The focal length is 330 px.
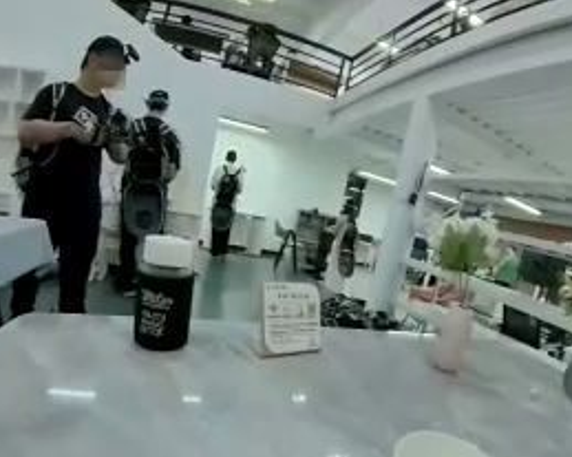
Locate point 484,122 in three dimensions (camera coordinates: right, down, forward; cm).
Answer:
(235.6, -139.8, 368.3)

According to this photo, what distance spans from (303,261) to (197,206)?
234.9cm

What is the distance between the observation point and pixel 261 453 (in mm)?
274

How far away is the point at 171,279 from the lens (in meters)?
0.452

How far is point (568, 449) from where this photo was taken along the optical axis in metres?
0.300

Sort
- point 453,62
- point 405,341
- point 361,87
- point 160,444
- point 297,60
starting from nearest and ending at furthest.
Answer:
1. point 160,444
2. point 405,341
3. point 453,62
4. point 361,87
5. point 297,60

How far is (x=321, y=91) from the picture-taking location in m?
5.276

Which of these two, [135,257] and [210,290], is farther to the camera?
[210,290]

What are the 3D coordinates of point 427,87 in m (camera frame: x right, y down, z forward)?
(1.341, -1.451, 3.115)

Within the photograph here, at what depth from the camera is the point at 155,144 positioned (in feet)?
8.887

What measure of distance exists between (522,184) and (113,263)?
11.516 ft

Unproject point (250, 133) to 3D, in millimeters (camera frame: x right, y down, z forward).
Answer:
(-567, -1509, 5406)

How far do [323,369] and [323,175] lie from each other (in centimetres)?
522.7

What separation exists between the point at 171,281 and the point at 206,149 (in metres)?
3.237

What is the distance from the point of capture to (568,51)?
1.676 meters

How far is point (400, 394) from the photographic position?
43.2cm

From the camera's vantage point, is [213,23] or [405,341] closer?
[405,341]

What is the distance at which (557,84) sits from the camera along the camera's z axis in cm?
203.0

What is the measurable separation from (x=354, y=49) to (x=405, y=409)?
5.700 metres

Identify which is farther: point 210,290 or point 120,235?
point 210,290

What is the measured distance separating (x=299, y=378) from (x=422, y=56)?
360.9cm

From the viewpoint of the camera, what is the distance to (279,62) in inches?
205.06

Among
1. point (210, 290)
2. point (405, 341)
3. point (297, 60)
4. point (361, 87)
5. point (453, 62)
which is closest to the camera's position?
point (405, 341)
